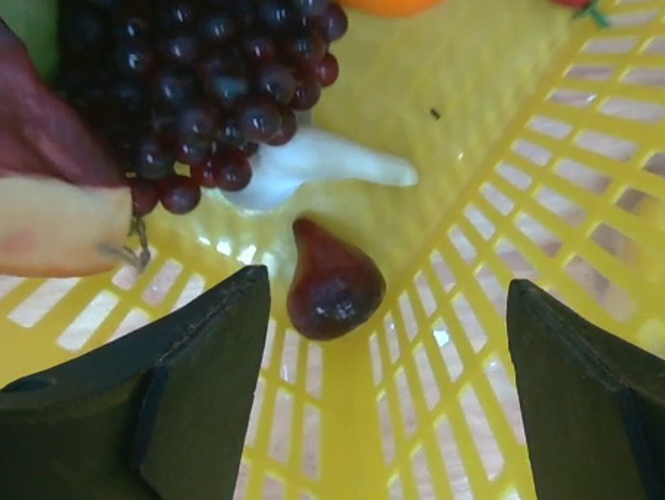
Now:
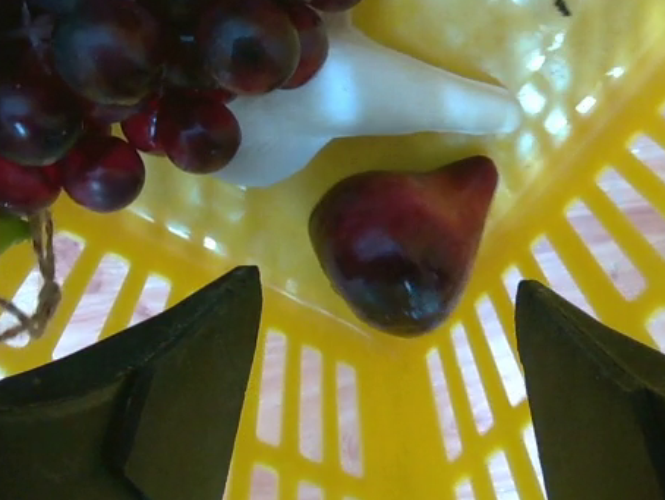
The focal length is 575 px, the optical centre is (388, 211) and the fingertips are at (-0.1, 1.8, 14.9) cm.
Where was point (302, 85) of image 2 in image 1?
[284, 145]
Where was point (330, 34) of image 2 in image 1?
[300, 123]
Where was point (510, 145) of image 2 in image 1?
[412, 193]
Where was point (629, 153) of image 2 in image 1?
[479, 193]
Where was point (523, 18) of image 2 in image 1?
[414, 120]
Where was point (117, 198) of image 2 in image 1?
[187, 205]
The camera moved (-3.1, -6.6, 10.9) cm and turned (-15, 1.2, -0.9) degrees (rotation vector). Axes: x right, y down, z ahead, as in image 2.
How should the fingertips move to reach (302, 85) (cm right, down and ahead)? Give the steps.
Same point in image 1: (284, 145)
Lens distortion: small
Without the rotation = (284, 145) rotated by (15, -1.2, 0.9) degrees = (266, -19)
Disparity in y = -19 - 85 = -104 px
Pixels from centre = -19 - 211 = -230 px
Depth = (focal length * move down - pixels from centre * move ahead) / disparity = (575 * (-6.6) - (-230) * 10.9) / (-104) = (-3795 - (-2507)) / (-104) = -1288 / (-104) = 12.4 cm
Right of the camera = (x - centre x) * depth / focal length = (302 - 388) * 12.4 / 575 = -1.9 cm
Down from the camera = (y - centre y) * depth / focal length = (85 - 211) * 12.4 / 575 = -2.7 cm
Offset = (right, down, depth) - fingertips = (-1.9, -2.7, 12.4) - (-0.1, 1.8, 14.9) = (-1.8, -4.5, -2.5) cm
Would closing now pinch that exact spot? no
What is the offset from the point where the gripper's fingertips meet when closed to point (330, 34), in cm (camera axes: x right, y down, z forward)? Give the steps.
Same point in image 1: (300, 123)
Lens distortion: small
Without the rotation = (300, 123) rotated by (15, -1.2, 0.9) degrees = (283, -44)
Disparity in y = -44 - 34 = -78 px
Pixels from centre = -44 - 211 = -255 px
Depth = (focal length * move down - pixels from centre * move ahead) / disparity = (575 * (-6.6) - (-255) * 10.9) / (-78) = (-3795 - (-2779.5)) / (-78) = -1015.5 / (-78) = 13.0 cm
Right of the camera = (x - centre x) * depth / focal length = (330 - 388) * 13.0 / 575 = -1.3 cm
Down from the camera = (y - centre y) * depth / focal length = (34 - 211) * 13.0 / 575 = -4.0 cm
Offset = (right, down, depth) - fingertips = (-1.3, -4.0, 13.0) - (-0.1, 1.8, 14.9) = (-1.2, -5.8, -1.9) cm
Would closing now pinch that exact spot? no
